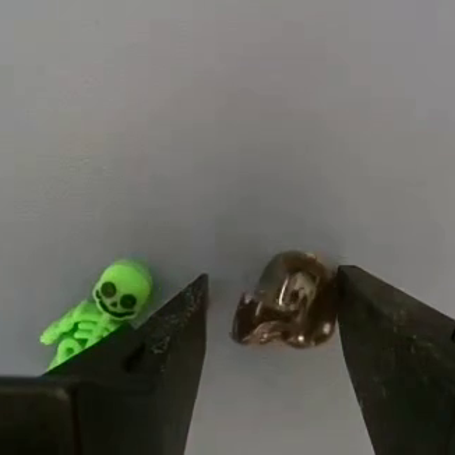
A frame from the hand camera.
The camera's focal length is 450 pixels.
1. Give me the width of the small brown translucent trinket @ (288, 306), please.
approx. 0.8 inches
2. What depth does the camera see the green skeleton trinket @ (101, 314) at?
approx. 3.8 inches
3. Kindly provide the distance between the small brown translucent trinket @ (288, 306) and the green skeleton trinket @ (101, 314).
approx. 1.6 inches
